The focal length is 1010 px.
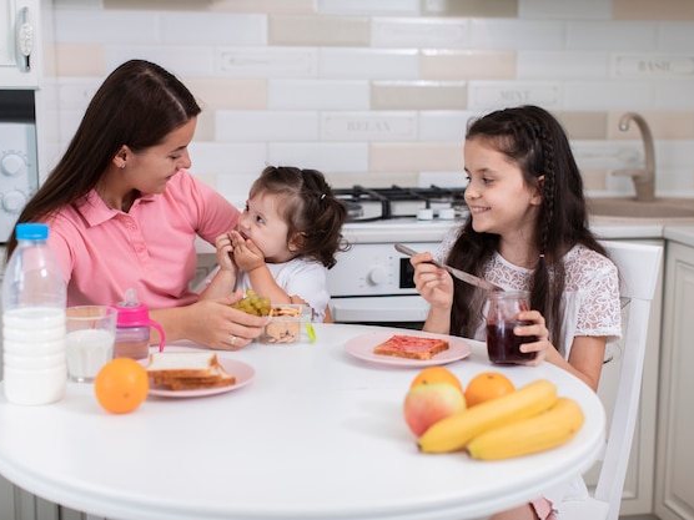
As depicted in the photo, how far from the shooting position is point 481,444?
4.05 feet

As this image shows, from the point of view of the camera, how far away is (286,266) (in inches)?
91.9

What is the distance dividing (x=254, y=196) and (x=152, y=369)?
88 centimetres

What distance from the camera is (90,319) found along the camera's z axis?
1.55m

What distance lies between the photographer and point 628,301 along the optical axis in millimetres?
1975

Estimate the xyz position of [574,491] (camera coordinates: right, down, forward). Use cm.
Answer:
(42, 43, 185)

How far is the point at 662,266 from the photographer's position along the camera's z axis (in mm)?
2771

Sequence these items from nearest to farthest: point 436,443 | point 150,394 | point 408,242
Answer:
point 436,443 < point 150,394 < point 408,242

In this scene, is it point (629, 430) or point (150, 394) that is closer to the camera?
point (150, 394)

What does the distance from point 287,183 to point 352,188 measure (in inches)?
30.3

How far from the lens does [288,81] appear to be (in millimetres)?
3082

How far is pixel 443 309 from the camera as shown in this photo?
1969 millimetres

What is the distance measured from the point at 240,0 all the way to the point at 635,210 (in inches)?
54.4

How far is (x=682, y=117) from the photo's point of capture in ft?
10.9

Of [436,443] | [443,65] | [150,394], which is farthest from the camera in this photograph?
[443,65]

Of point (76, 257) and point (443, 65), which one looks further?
point (443, 65)

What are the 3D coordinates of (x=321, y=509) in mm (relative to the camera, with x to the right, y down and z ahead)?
(-28, 272, 1102)

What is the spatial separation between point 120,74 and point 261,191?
44cm

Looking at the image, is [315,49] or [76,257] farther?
[315,49]

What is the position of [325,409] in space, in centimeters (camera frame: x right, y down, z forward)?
(-3, 21, 145)

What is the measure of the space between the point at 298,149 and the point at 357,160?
19 centimetres

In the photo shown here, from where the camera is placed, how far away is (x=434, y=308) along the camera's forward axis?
1978mm

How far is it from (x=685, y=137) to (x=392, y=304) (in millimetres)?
1327
